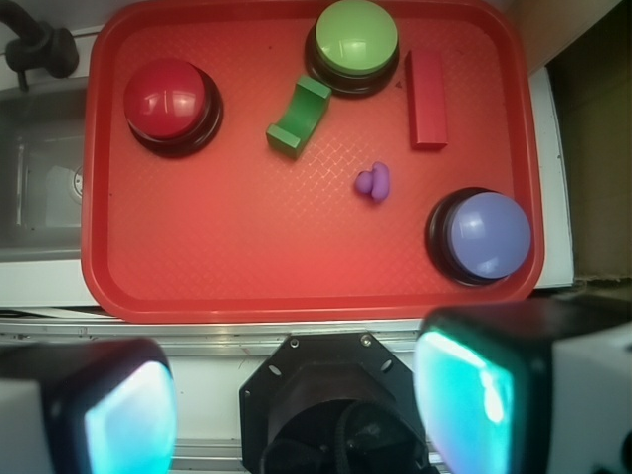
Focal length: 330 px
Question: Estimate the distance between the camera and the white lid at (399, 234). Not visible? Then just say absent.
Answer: absent

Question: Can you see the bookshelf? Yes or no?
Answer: No

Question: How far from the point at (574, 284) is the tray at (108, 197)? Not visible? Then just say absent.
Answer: Estimated: 450 mm.

